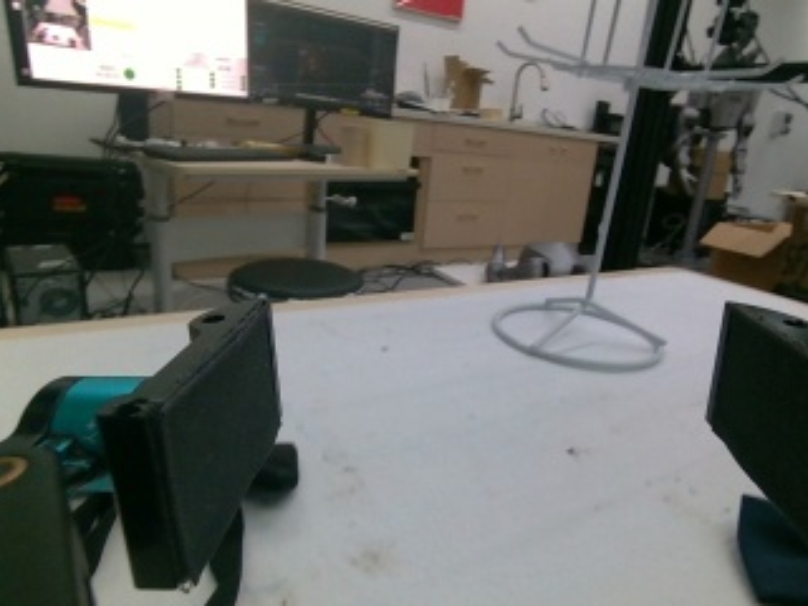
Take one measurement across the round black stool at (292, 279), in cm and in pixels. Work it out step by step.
Real size ≈ 30.0 cm
Opposite edges: (228, 279), (362, 279)
Size in the image = 362 − 228 = 134 px
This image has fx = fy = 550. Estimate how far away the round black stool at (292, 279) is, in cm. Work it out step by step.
Distance from the camera = focal length × real size / size in the image = 550 × 30.0 / 134 = 123.1 cm
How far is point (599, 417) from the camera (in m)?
0.32
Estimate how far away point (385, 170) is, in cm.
169.6
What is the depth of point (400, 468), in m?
0.26
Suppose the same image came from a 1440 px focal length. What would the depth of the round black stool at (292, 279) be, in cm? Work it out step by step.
Distance from the camera = focal length × real size / size in the image = 1440 × 30.0 / 134 = 322.4 cm
